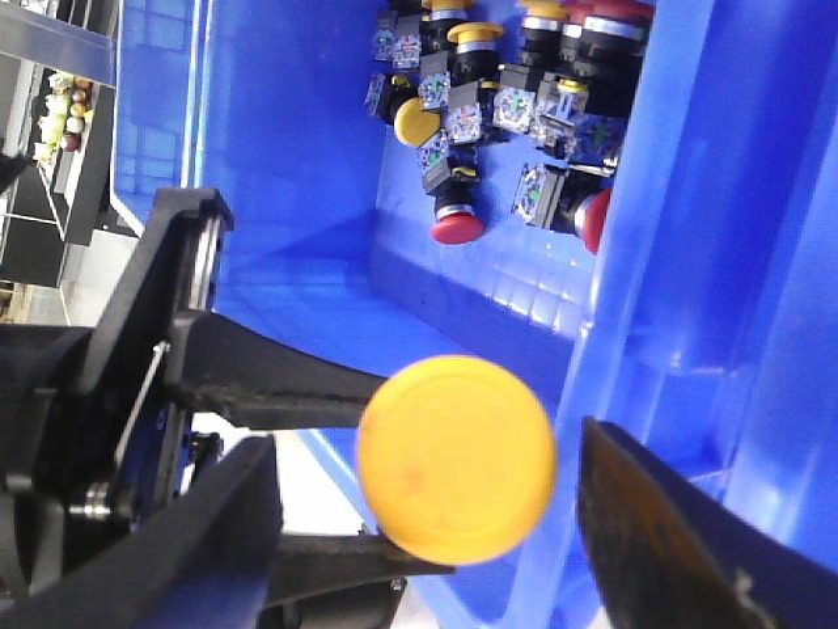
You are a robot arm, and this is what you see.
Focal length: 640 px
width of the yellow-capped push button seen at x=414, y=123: 1 inch.
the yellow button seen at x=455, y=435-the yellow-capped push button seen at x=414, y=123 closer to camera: The yellow button.
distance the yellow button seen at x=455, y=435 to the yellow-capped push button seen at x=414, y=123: 15 inches.
